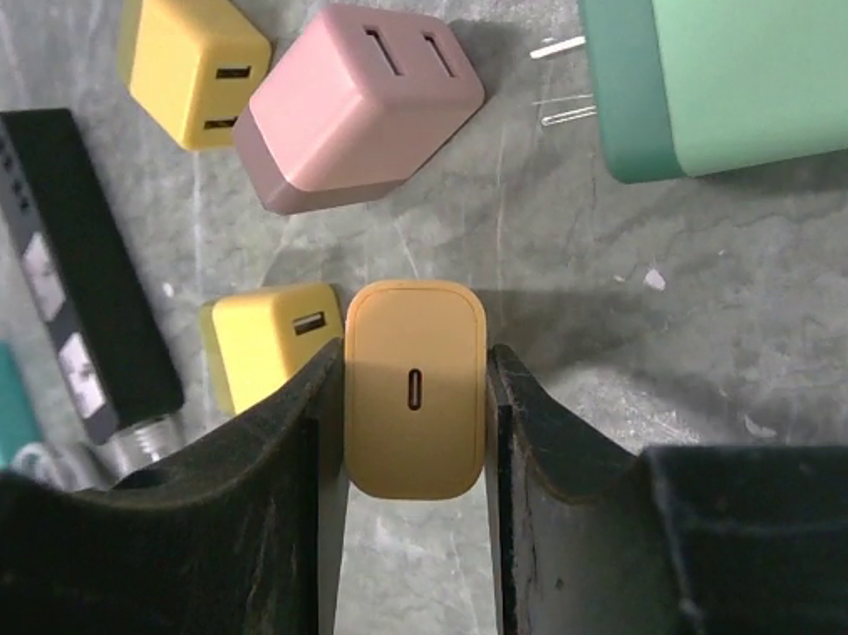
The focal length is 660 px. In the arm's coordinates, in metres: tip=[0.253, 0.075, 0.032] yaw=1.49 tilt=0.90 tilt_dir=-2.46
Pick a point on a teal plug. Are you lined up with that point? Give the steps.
Teal plug: pixel (756, 12)
Spot straight below the gripper: (500, 318)
Error right in the picture ≈ 0.062 m
Error up in the picture ≈ 0.068 m
Picture right, in the arm's axes = (cos(yaw), sin(yaw)) = (cos(1.49), sin(1.49)) = (0.081, 0.997)
Picture up, in the arm's axes = (-sin(yaw), cos(yaw)) = (-0.997, 0.081)
Move = error right × picture right + error up × picture up = 0.062 × (0.081, 0.997) + 0.068 × (-0.997, 0.081) = (-0.063, 0.067) m
Goal = tip + move = (0.253, 0.075) + (-0.063, 0.067) = (0.190, 0.142) m
Length of the move = √((-0.063)² + 0.067²) = 0.092 m
Lined up (within 0.02 m)? 0.092 ≥ 0.02, so no
